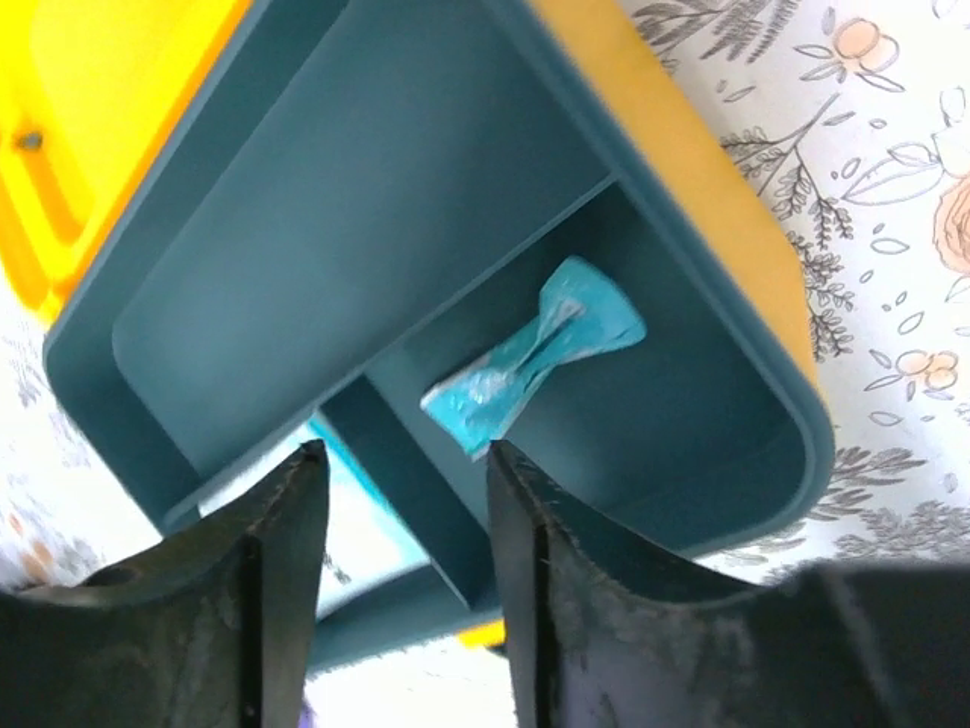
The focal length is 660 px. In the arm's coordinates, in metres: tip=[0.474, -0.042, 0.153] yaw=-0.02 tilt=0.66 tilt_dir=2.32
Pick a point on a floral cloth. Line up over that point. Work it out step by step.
Floral cloth: at (870, 102)
Going straight down, the gripper lands at: (474, 388)
Offset right in the picture ≈ 0.084 m
Offset up in the picture ≈ 0.070 m
Picture right, in the arm's axes = (cos(yaw), sin(yaw)) = (cos(-0.02), sin(-0.02)) = (1.000, -0.020)
Picture up, in the arm's axes = (-sin(yaw), cos(yaw)) = (0.020, 1.000)
Move = offset right * picture right + offset up * picture up = 0.084 * (1.000, -0.020) + 0.070 * (0.020, 1.000) = (0.085, 0.068) m
Goal = tip + move = (0.474, -0.042) + (0.085, 0.068) = (0.559, 0.026) m
Distance to move = sqrt(0.085^2 + 0.068^2) = 0.109 m
Lined up to begin with (within 0.02 m)? 0.109 >= 0.02, so no
